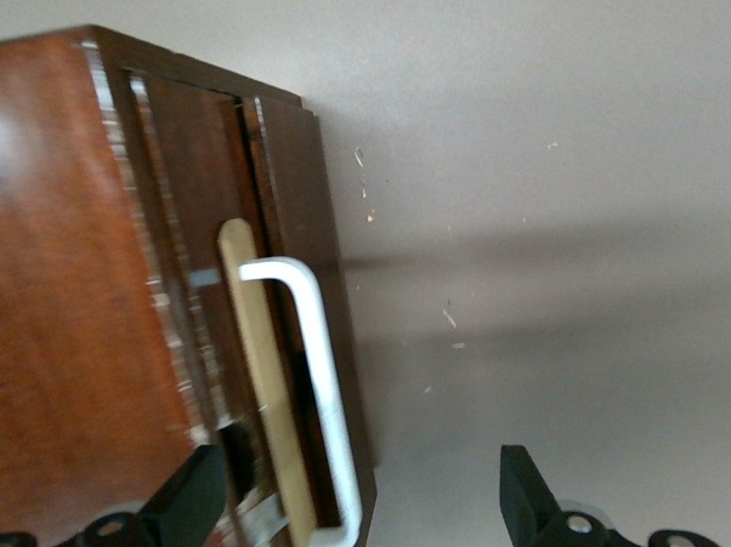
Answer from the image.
### The white handle: nearer than 5.7 centimeters to the end effector's fingertips?
A: No
B: Yes
A

